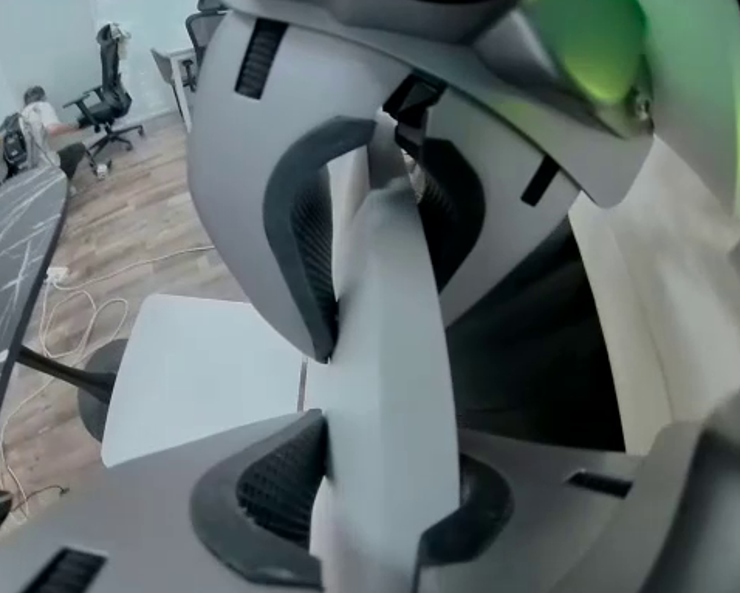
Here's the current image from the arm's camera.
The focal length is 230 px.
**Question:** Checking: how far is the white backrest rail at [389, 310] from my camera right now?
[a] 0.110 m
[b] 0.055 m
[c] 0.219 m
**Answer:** b

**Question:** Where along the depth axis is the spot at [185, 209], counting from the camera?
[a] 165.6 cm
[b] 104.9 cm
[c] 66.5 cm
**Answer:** b

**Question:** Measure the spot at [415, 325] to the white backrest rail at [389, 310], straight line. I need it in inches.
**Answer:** 0.3 in

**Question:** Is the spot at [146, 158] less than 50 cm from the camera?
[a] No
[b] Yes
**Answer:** a

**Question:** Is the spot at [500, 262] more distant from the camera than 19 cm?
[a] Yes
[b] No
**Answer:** b

